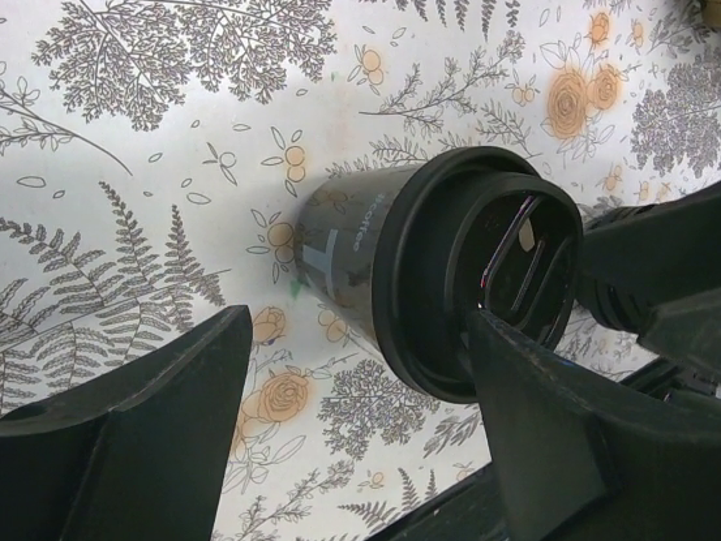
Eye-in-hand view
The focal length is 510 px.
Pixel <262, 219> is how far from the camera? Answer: Seen from the camera, pixel <262, 219> lies at a depth of 23.3 cm.
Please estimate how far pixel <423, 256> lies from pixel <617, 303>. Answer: The vector from pixel <423, 256> to pixel <617, 303> has a length of 23.6 cm.
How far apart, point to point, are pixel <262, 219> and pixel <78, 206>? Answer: The Euclidean distance from pixel <262, 219> to pixel <78, 206> measures 7.4 cm.
